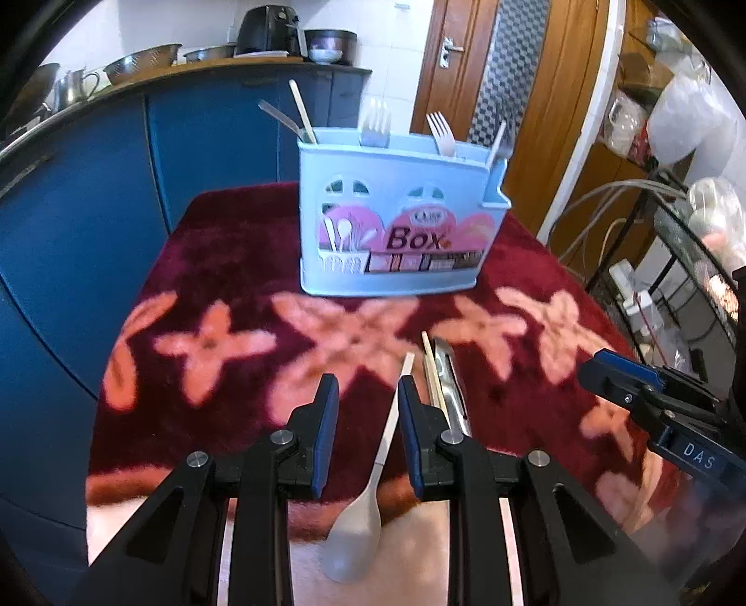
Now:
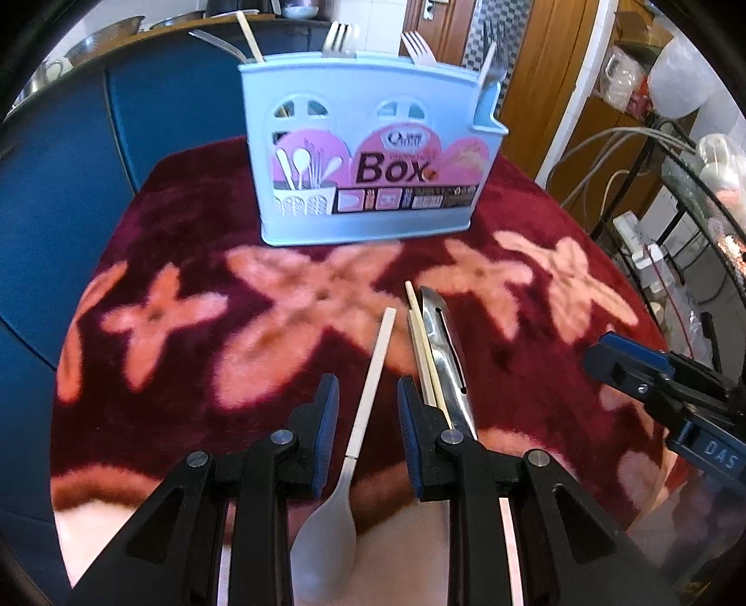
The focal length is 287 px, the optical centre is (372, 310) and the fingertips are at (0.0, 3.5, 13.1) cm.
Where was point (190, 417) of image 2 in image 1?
[244, 431]
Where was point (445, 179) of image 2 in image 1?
[457, 247]
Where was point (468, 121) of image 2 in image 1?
[478, 200]
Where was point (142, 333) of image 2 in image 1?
[198, 359]
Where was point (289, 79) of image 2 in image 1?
[339, 162]
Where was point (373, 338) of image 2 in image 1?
[396, 375]
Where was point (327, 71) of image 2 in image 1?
[371, 159]
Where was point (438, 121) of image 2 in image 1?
[454, 201]
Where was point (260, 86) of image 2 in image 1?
[315, 164]
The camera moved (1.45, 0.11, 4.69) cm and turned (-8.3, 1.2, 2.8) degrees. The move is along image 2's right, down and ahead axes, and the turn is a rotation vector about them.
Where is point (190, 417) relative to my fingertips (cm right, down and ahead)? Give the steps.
In image 1: (244, 431)
Lens distortion: too large to triangulate
Estimated depth ≈ 12.1 cm
Right of the camera ≈ -9.6 cm
Down from the camera ≈ 5.6 cm
From the fingertips = (right, down, depth) - fingertips = (-9.6, 5.6, 12.1) - (0.0, 3.5, 13.1) = (-9.6, 2.1, -1.0) cm
Would closing now pinch that exact spot? no
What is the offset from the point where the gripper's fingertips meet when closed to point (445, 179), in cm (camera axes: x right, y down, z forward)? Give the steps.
In image 1: (457, 247)
Lens distortion: too large to triangulate
Estimated depth ≈ 19.8 cm
Right of the camera ≈ 5.6 cm
Down from the camera ≈ -10.0 cm
From the fingertips = (right, down, depth) - fingertips = (5.6, -10.0, 19.8) - (0.0, 3.5, 13.1) = (5.6, -13.5, 6.7) cm
Would closing now pinch that exact spot? no
